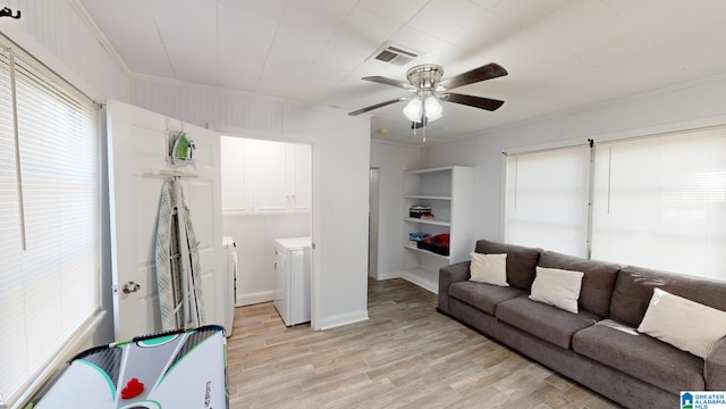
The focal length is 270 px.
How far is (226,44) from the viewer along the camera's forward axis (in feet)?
5.58

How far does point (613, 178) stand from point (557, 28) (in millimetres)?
1987

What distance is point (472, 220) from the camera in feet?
13.3

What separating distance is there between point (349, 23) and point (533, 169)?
2.94m

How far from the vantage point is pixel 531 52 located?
68.1 inches

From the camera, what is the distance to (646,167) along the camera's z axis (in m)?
2.46

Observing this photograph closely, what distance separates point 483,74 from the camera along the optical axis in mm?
1416

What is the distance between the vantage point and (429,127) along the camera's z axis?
3.64 m

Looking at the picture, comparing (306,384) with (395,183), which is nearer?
(306,384)

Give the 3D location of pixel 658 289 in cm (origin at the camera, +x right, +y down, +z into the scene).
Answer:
(234, 67, 213)

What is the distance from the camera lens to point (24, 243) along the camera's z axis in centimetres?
103

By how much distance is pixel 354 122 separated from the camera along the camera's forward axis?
10.0 feet

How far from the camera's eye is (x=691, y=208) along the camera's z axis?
221cm

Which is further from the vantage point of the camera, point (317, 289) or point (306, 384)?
point (317, 289)

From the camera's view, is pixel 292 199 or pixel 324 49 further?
pixel 292 199

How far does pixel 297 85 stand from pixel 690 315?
11.1ft

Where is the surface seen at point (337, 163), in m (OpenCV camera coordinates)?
(-0.28, -0.46, 2.99)

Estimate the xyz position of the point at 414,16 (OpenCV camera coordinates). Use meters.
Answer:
(0.27, -0.98, 1.40)

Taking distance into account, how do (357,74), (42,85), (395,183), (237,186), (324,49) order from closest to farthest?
(42,85) → (324,49) → (357,74) → (237,186) → (395,183)

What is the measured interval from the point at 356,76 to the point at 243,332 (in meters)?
2.80

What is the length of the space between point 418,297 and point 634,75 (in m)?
3.29

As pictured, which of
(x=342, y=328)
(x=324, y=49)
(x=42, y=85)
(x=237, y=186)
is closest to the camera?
(x=42, y=85)

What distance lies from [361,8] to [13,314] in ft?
6.21
